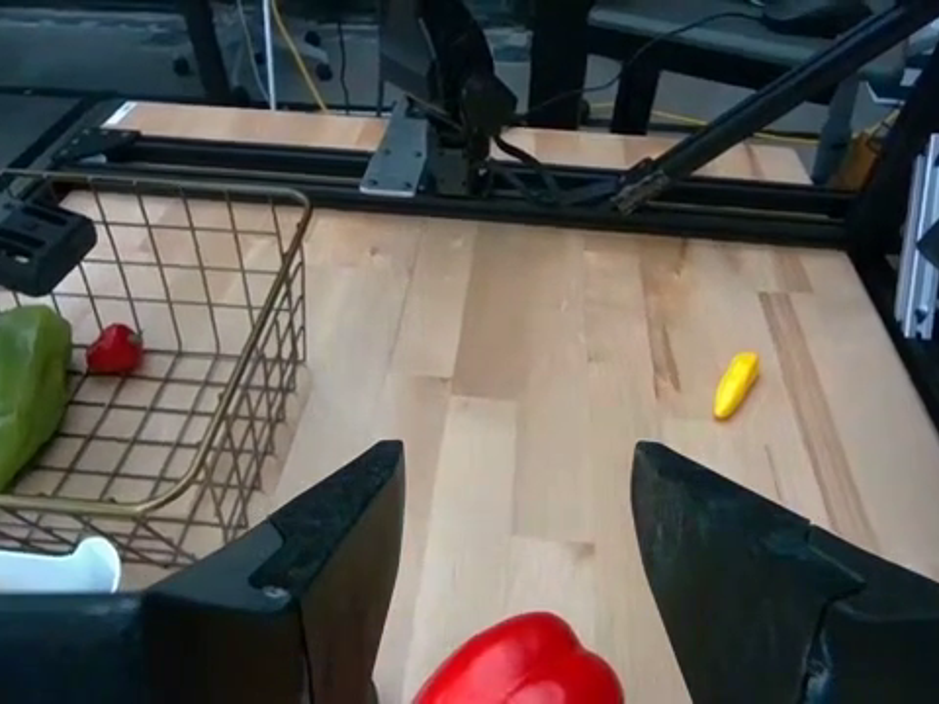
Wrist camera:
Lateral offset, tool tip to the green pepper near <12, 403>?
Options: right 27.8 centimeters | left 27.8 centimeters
left 27.8 centimeters
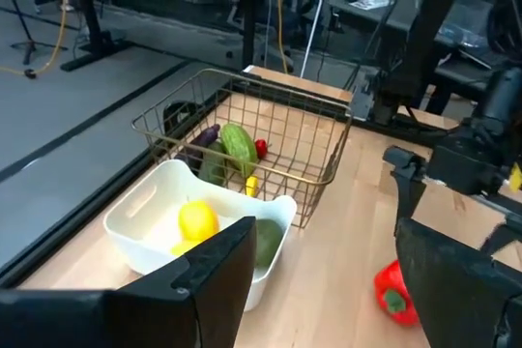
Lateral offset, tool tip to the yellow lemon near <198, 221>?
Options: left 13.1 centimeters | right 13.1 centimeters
left 13.1 centimeters
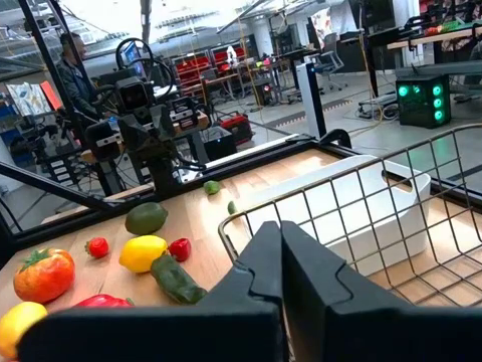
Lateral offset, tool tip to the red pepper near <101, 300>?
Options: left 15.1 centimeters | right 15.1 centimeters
left 15.1 centimeters
